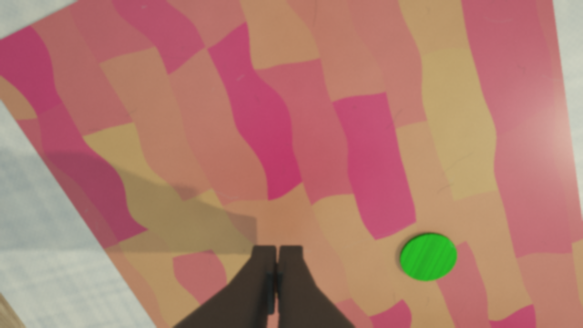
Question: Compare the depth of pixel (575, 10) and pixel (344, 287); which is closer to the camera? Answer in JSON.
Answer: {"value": "pixel (575, 10)"}

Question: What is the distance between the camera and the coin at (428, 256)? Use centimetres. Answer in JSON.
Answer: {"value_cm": 15.9}

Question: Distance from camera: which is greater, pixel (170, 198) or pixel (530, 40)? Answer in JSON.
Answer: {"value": "pixel (170, 198)"}

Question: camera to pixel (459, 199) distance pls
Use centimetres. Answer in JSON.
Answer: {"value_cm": 15.1}

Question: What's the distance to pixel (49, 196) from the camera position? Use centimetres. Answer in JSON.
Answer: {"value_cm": 15.8}

